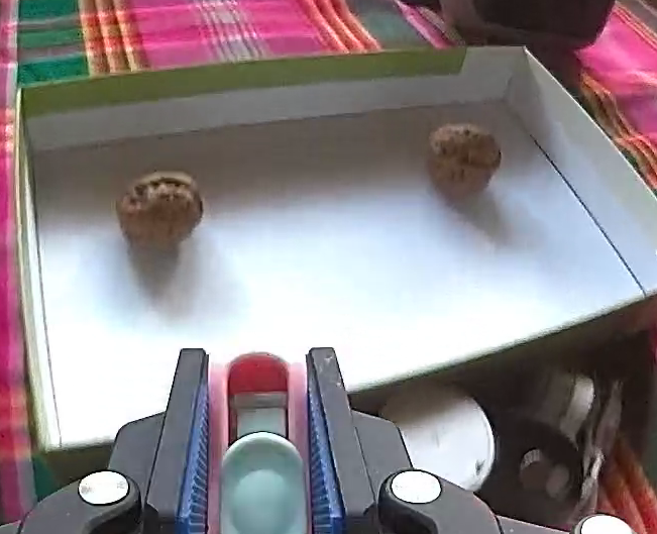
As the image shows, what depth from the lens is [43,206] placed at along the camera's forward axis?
21.9 cm

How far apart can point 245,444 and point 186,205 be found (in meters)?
0.124

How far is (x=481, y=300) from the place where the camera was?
0.765 feet

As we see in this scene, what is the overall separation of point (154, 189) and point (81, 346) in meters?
0.059

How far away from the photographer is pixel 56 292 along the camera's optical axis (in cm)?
19.8

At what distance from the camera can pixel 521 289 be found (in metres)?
0.240

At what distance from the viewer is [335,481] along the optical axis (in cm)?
8.2

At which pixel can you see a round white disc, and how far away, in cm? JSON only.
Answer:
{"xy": [443, 432], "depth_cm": 16.3}

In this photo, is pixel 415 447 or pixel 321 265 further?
pixel 321 265

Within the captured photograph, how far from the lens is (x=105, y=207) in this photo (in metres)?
0.224

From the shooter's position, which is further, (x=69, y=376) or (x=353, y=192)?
(x=353, y=192)

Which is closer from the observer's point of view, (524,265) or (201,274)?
(201,274)

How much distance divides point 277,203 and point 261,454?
155 mm

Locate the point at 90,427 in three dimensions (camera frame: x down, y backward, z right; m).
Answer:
(0.049, -0.172, -0.070)

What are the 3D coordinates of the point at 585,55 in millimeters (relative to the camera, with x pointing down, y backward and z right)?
(-140, -384, 180)

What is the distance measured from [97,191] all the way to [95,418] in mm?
95

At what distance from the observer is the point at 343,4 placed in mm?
357

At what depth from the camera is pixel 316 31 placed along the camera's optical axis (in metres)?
0.331
